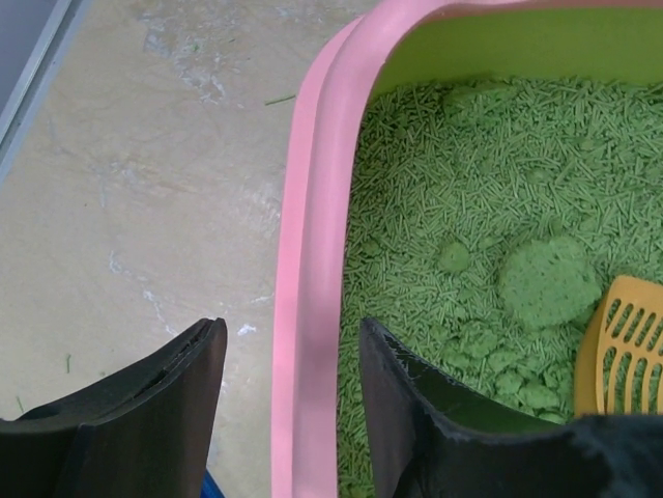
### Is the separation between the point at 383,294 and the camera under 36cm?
Yep

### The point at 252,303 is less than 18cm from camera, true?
Nope

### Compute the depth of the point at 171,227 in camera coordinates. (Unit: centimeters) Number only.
31.2

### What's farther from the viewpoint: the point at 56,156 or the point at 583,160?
point at 56,156

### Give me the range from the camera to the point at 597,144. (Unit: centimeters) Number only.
27.0

